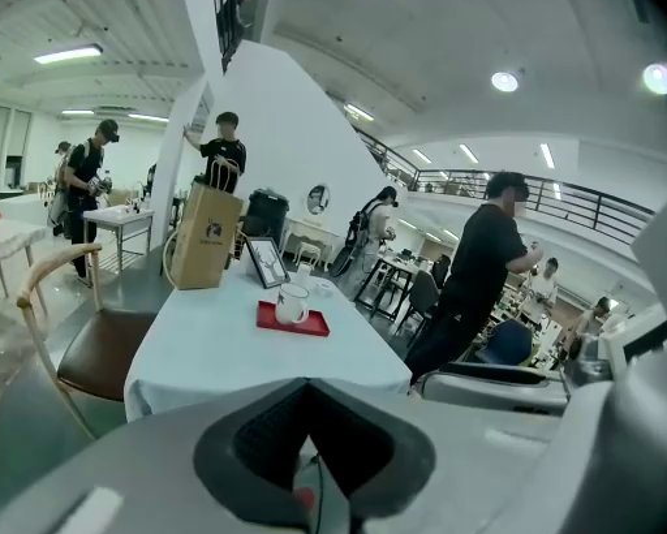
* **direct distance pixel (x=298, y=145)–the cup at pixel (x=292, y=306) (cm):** 342.2
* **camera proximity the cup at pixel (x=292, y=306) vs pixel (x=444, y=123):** cup at pixel (x=292, y=306)
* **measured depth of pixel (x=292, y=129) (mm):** 2931
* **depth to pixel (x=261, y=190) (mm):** 2555
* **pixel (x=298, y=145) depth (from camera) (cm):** 305.8
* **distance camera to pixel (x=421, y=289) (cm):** 202.6
